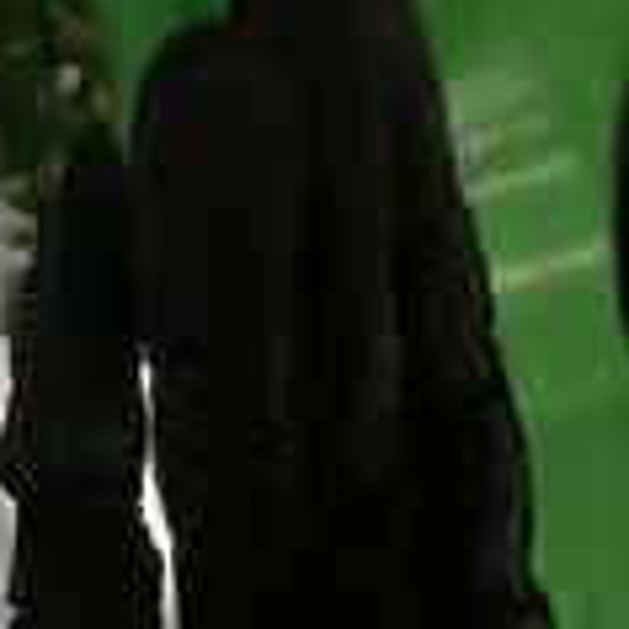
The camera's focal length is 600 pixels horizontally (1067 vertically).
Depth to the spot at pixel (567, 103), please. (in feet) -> Roughly 4.0 feet.
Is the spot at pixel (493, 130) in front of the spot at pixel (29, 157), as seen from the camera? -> Yep.
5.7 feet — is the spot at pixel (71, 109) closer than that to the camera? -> Nope.
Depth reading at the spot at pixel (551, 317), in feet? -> Roughly 4.3 feet.
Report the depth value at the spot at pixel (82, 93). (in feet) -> Roughly 9.4 feet.
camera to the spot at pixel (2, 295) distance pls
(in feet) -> Roughly 9.6 feet.
